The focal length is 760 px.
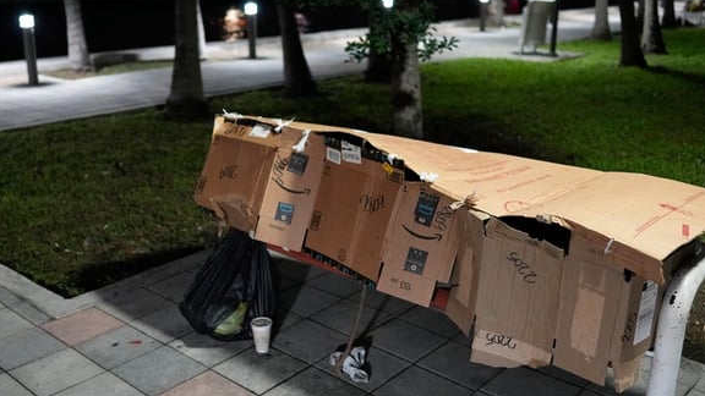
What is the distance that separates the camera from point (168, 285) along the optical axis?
245 inches

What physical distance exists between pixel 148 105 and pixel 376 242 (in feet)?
34.9

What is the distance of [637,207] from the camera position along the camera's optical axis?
3.65 meters

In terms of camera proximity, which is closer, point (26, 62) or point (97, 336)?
point (97, 336)

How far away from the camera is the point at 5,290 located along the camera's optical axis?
6.09m

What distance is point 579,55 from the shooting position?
68.6 feet

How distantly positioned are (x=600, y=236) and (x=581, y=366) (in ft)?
2.36

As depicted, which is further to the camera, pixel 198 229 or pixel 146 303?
pixel 198 229

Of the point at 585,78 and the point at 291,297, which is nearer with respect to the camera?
the point at 291,297

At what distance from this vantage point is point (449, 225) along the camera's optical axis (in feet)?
13.4

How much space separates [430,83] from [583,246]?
13.1 metres

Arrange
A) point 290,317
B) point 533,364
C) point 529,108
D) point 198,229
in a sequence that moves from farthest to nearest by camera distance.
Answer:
point 529,108 → point 198,229 → point 290,317 → point 533,364

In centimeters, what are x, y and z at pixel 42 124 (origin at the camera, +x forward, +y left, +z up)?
(1236, 518, 124)

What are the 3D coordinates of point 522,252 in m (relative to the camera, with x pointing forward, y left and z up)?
(3.77, -0.82, -0.27)

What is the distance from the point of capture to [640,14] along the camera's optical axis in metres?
21.6

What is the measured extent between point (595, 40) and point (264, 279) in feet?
70.6

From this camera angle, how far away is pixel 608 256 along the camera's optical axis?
3.40m

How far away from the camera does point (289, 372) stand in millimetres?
4854

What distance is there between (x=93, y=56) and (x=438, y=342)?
54.4ft

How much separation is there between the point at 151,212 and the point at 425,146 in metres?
4.30

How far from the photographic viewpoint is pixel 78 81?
1676cm

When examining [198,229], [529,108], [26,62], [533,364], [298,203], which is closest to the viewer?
[533,364]

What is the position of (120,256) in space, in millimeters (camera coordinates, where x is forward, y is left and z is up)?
(7004, 2184, -547)
